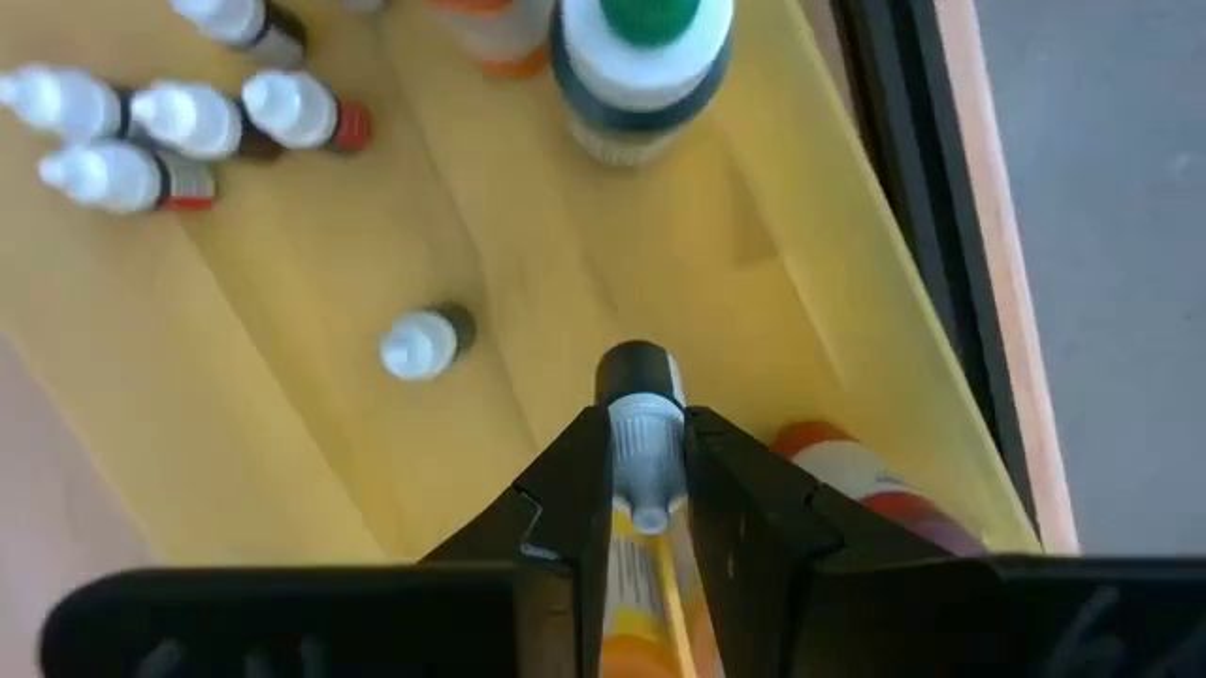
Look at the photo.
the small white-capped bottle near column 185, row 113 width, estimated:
2 cm
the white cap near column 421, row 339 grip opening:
2 cm
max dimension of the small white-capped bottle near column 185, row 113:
4 cm
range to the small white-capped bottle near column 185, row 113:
15 cm
